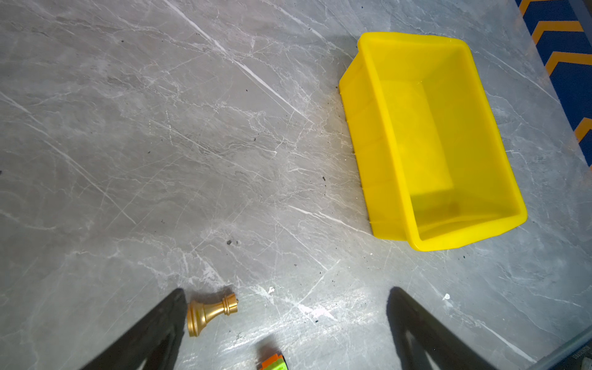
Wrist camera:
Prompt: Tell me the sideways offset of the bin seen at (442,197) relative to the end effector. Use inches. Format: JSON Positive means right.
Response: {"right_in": 9.3}

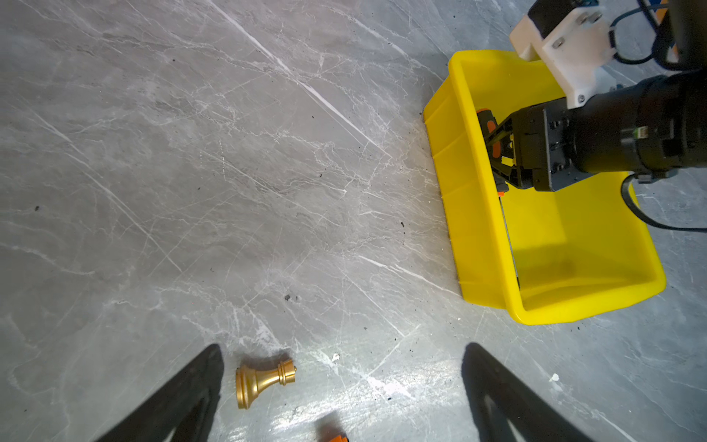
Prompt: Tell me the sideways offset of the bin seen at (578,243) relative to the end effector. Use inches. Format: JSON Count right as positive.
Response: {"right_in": 11.0}

